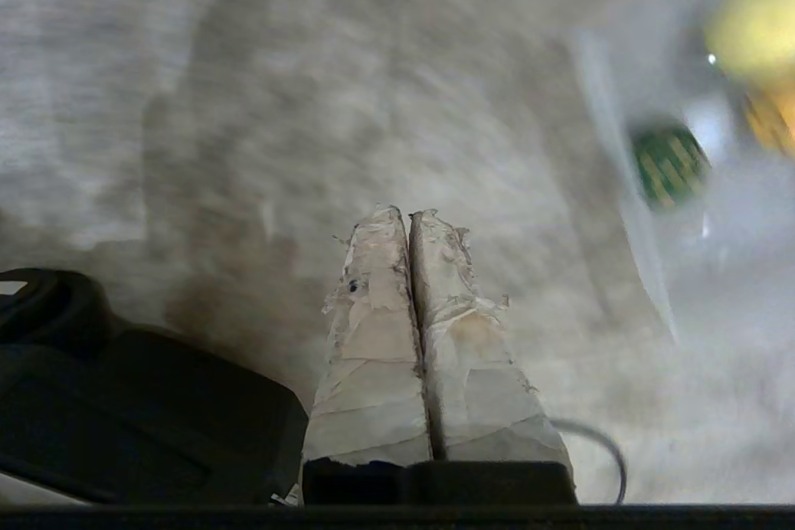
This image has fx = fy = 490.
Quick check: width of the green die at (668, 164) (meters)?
0.055 meters.
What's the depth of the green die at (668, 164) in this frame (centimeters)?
40.9 centimeters.
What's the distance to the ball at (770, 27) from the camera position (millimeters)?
359 millimeters.
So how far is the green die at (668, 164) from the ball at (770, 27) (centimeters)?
11.4 centimeters.
